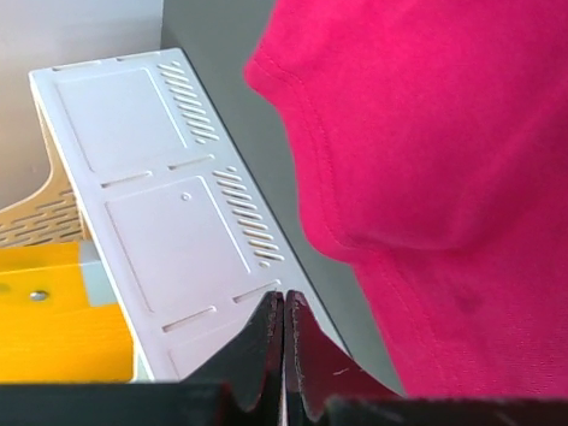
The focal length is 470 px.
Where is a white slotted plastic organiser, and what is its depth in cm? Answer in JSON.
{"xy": [191, 242], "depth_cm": 23.5}
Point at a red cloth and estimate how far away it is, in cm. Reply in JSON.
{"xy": [466, 95], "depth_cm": 12.5}
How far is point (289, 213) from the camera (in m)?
0.241
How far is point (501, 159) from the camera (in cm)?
12.1
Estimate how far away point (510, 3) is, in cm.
10.7
